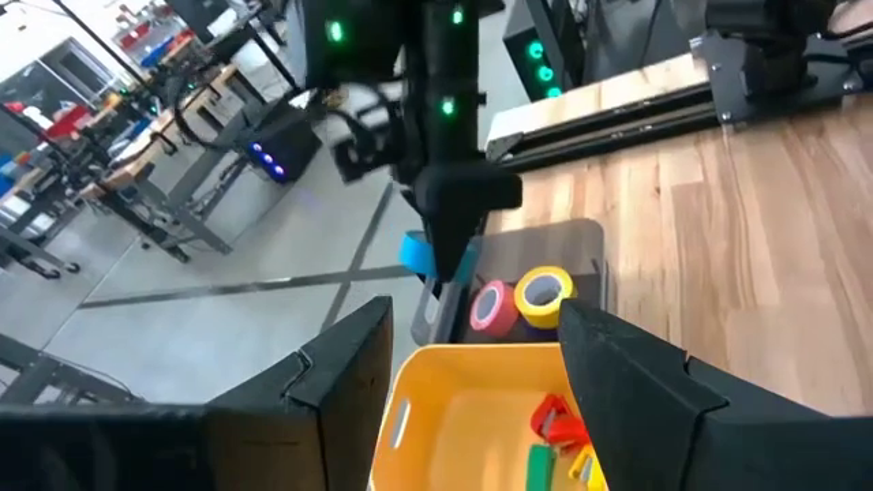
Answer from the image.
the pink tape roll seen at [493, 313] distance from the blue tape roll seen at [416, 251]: 13.8 cm.
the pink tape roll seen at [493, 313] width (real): 5.1 cm.
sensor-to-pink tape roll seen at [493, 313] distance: 46.4 cm.
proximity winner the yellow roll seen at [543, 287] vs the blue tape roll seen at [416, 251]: The blue tape roll.
